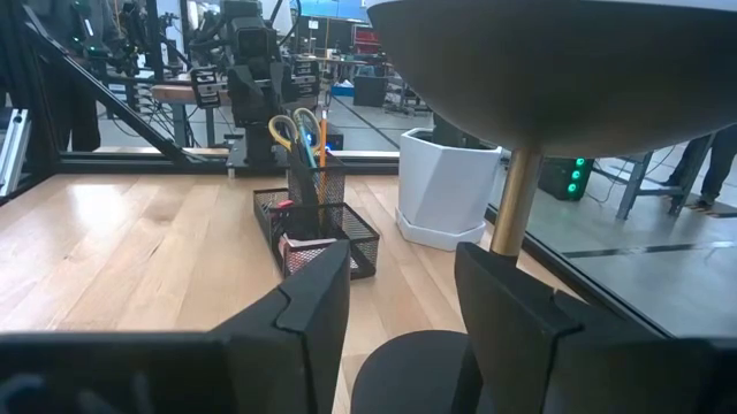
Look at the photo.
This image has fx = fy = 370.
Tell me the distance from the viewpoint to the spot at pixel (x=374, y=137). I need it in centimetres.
It's roughly 382.5 centimetres from the lens.
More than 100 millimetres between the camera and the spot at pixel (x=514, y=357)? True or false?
false
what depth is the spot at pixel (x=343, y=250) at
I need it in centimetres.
Approximately 10.2 centimetres.
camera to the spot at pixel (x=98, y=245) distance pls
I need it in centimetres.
The spot at pixel (x=98, y=245) sits about 44.7 centimetres away.
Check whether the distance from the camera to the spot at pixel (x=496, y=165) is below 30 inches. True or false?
true
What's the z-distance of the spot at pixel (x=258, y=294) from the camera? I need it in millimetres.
It's roughly 392 millimetres from the lens.
